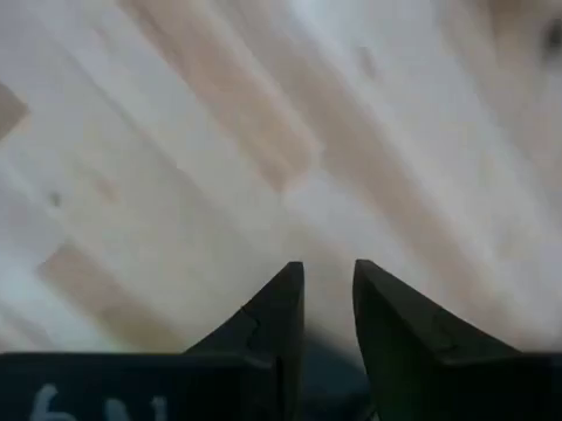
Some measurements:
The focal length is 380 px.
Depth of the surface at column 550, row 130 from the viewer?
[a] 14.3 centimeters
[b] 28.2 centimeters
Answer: [b] 28.2 centimeters
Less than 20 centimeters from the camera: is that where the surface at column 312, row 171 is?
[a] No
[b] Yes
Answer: [a] No
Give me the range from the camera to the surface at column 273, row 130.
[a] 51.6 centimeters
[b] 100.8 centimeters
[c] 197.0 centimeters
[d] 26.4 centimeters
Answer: [d] 26.4 centimeters
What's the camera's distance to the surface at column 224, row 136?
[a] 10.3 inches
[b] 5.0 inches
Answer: [a] 10.3 inches
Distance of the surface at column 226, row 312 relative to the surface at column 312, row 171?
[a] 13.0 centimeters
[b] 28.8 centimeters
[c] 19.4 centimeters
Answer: [a] 13.0 centimeters
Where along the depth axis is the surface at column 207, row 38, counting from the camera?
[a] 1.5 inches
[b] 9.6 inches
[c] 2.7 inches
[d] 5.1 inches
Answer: [b] 9.6 inches
